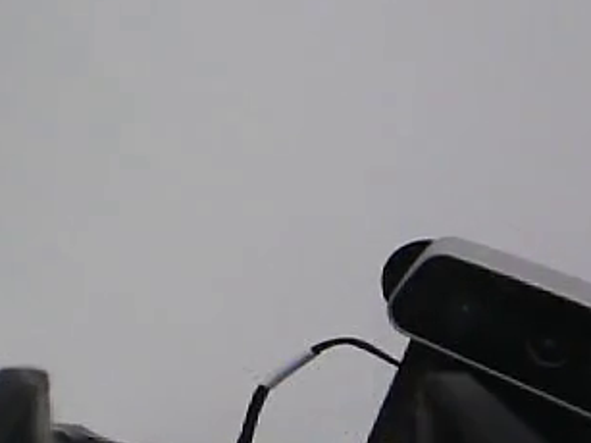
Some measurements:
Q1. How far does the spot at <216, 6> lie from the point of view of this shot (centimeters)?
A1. 57.1 cm.

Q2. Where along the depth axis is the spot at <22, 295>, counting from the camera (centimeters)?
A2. 64.3 cm.

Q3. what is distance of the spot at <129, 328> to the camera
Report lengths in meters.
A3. 0.641 m.

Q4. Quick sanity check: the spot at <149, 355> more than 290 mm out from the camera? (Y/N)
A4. Y.

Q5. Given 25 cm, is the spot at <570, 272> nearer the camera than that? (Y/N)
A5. N.

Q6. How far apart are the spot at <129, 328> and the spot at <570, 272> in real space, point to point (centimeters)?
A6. 28.4 cm.

